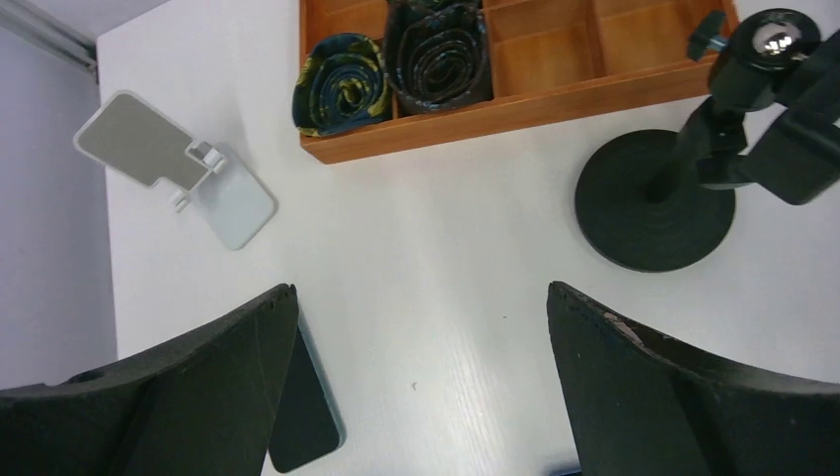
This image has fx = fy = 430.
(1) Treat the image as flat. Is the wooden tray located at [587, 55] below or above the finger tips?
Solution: In the image, the wooden tray located at [587, 55] is above the finger tips.
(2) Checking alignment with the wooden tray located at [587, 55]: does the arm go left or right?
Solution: With respect to the fingers, the wooden tray located at [587, 55] is located on the right.
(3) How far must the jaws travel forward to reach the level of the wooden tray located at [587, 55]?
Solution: Along the gripper's pointing direction, the wooden tray located at [587, 55] lies ahead of the fingertips by 0.274 m.
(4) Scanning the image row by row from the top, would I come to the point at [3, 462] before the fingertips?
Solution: No.
